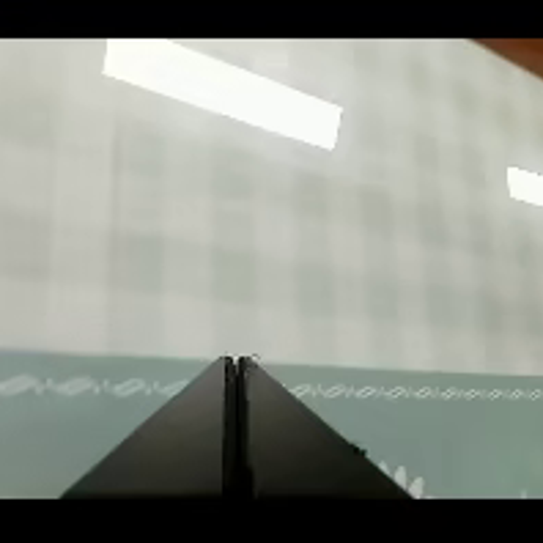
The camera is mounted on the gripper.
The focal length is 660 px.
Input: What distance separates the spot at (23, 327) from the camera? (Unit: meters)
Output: 0.367 meters, roughly.
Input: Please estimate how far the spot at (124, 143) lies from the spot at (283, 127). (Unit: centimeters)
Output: Close to 15.3 centimeters.
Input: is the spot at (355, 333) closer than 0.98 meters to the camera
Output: yes
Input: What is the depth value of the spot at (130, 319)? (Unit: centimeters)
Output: The spot at (130, 319) sits about 41.0 centimeters away.
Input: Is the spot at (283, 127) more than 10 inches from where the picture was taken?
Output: yes
